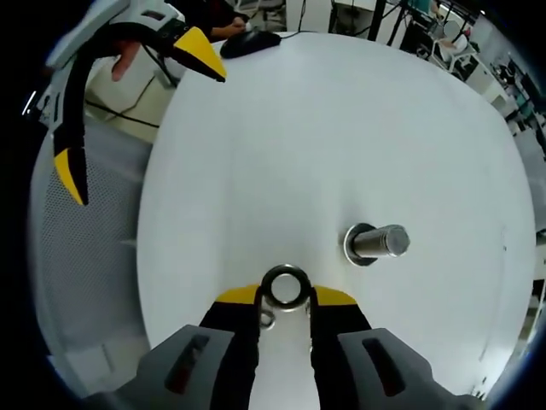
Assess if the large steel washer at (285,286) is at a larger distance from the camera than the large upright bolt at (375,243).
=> yep
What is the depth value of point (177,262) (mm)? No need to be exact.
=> about 151 millimeters
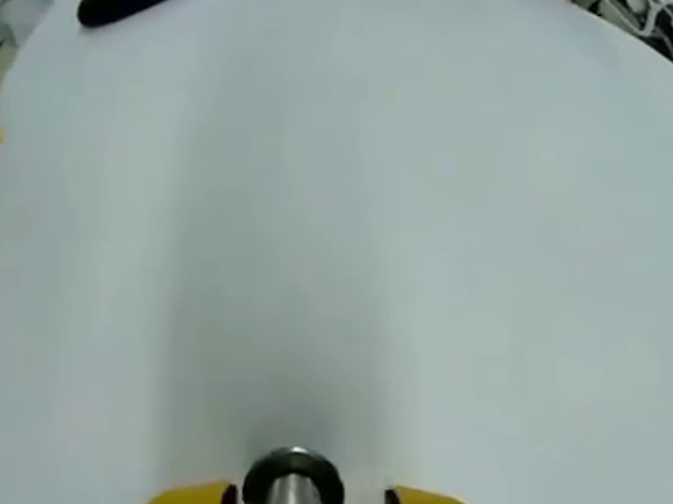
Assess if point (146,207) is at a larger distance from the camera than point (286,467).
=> yep
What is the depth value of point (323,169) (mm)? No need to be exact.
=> about 178 millimeters
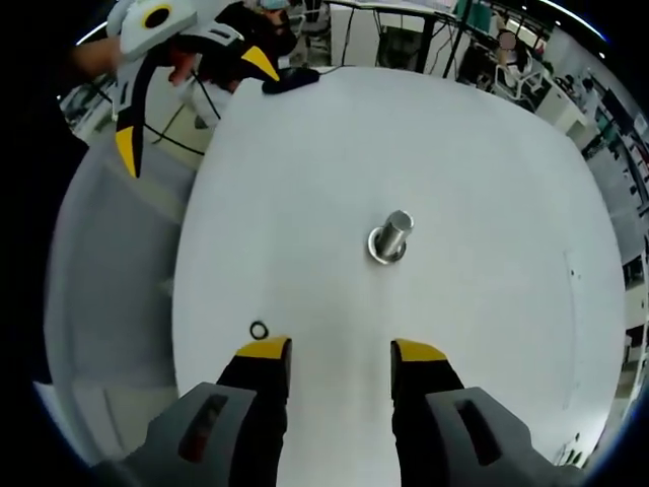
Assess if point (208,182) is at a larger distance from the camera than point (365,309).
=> yep
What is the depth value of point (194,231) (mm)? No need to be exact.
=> about 214 millimeters
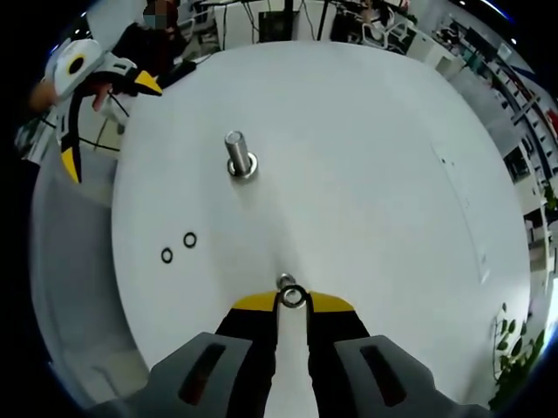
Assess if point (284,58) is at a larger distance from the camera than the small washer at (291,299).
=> yep
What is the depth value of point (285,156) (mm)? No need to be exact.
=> about 228 millimeters
